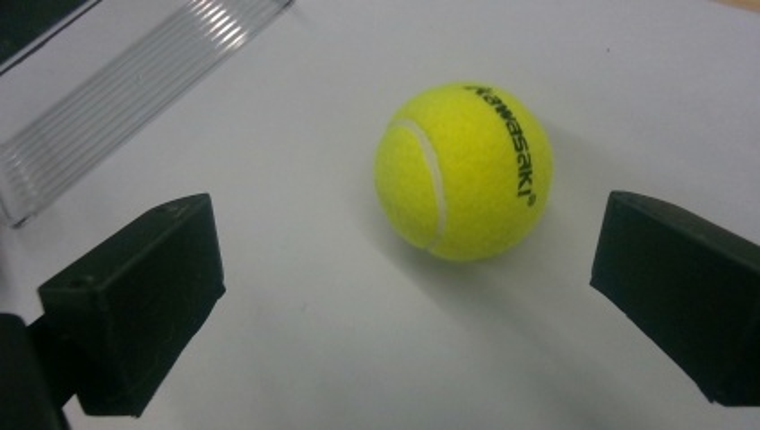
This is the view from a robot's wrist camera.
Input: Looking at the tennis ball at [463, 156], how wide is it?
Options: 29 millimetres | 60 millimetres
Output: 60 millimetres
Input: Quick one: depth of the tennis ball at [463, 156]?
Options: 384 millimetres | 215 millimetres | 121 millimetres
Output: 121 millimetres
